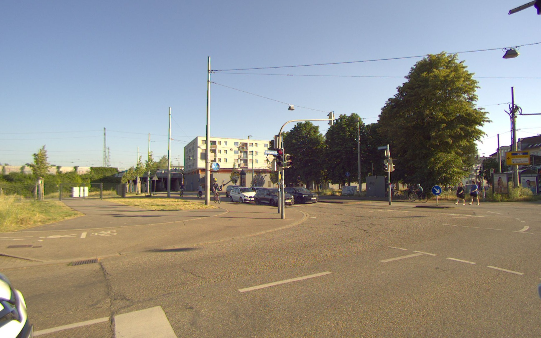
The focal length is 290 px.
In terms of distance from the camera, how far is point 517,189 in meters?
27.8

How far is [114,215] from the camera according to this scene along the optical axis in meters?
13.5

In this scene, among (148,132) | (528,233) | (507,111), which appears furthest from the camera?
(148,132)

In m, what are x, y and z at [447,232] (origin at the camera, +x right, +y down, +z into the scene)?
(5.07, 1.75, 8.31)

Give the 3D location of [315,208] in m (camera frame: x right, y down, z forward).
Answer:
(2.78, 2.31, 17.76)

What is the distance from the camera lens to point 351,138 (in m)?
48.9

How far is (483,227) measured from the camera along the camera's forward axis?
893 centimetres

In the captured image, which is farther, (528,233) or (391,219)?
(391,219)

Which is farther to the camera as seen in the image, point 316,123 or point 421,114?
point 316,123

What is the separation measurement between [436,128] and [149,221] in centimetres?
3194

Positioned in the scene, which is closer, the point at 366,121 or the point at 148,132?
the point at 148,132

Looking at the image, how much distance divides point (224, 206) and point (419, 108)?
23.4 meters

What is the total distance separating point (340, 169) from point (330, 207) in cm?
3372

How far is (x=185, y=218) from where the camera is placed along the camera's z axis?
12521 millimetres

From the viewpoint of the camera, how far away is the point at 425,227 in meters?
9.22

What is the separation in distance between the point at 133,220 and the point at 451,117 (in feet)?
108

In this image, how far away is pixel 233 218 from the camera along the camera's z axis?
12810 mm

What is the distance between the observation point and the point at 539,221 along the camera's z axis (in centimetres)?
999

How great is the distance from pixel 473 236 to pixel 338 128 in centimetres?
4322

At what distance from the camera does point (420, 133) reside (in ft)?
107

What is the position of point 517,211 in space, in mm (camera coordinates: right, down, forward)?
(11031, 1815, 12966)

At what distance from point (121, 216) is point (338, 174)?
44.0 m

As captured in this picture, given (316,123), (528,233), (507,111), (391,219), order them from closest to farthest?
(528,233)
(391,219)
(507,111)
(316,123)
